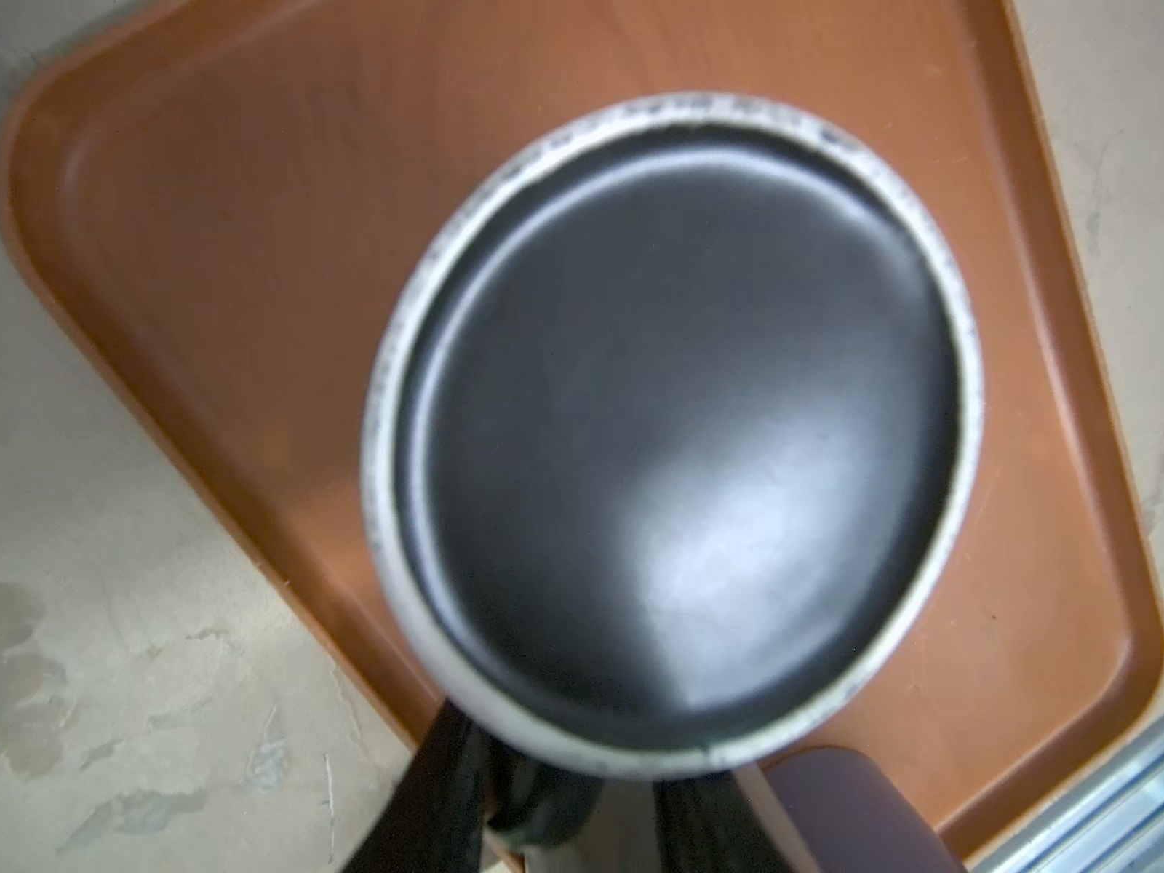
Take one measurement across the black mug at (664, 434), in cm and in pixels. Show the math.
Actual size ≈ 7.8 cm
Edge pixels: (377, 355), (962, 517)
Size in pixels = √((962 - 377)² + (517 - 355)²) = 607 px
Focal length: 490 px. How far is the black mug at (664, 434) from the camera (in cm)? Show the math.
Depth = focal length × actual size / size in pixels = 490 × 7.8 / 607 = 6.3 cm
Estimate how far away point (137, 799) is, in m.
0.15
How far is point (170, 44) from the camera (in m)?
0.12
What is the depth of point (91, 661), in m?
0.14
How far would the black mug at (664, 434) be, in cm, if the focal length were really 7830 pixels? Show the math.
Depth = focal length × actual size / size in pixels = 7830 × 7.8 / 607 = 100.6 cm
